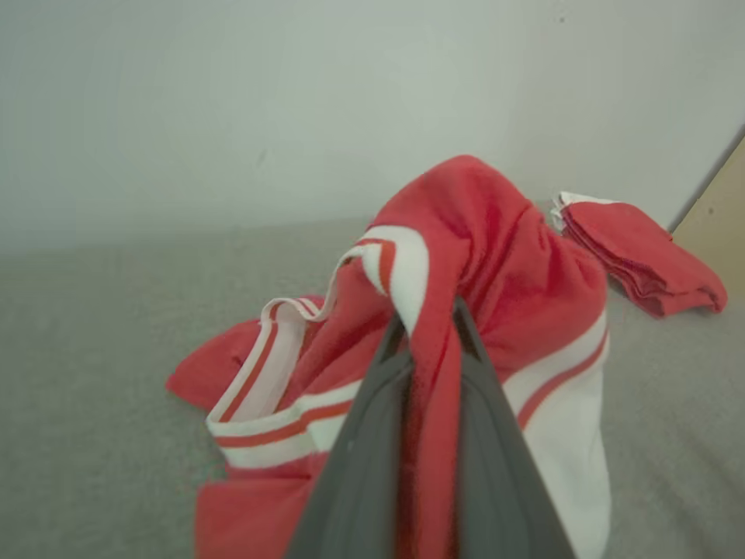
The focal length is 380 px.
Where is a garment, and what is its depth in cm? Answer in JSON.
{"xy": [670, 284], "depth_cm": 33.4}
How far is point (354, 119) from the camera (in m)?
0.438
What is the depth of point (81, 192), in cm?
33.6
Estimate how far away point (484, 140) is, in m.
0.560
